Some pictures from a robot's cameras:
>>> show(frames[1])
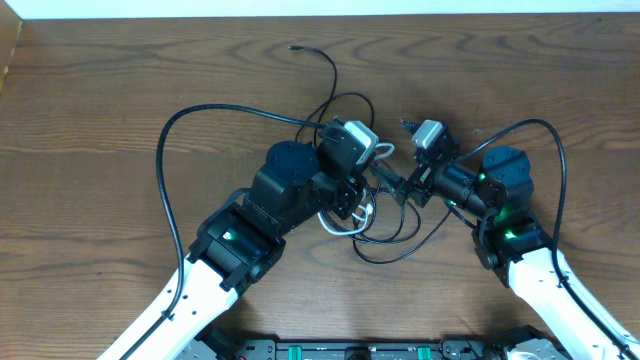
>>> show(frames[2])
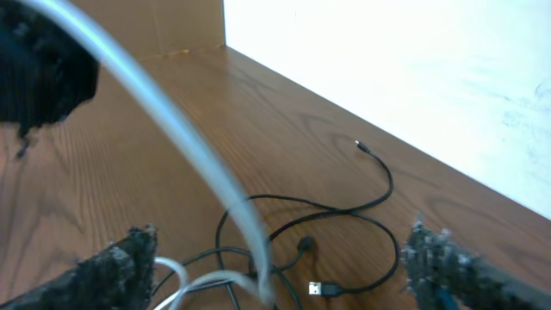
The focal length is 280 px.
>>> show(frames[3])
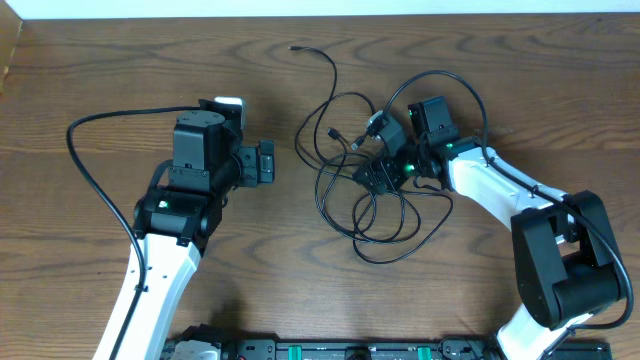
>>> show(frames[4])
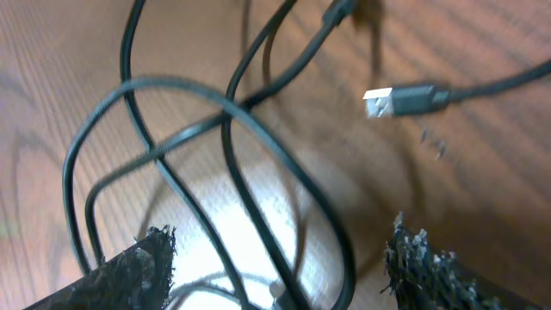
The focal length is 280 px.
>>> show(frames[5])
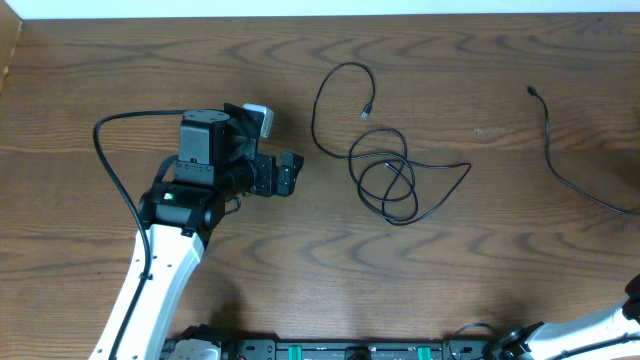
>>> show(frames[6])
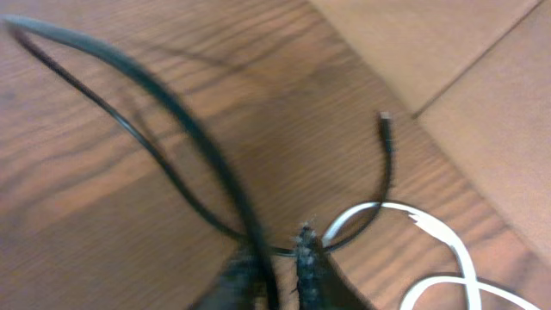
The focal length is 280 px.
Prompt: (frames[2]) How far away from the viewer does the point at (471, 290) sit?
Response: about 6.0cm

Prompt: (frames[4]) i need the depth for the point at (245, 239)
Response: about 15.7cm

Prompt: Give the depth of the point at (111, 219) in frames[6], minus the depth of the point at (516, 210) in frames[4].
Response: 6.1cm

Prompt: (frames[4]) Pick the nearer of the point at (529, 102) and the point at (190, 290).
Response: the point at (529, 102)

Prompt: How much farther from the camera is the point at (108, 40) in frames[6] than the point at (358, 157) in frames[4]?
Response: 8.8cm

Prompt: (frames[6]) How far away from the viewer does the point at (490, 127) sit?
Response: about 17.9cm

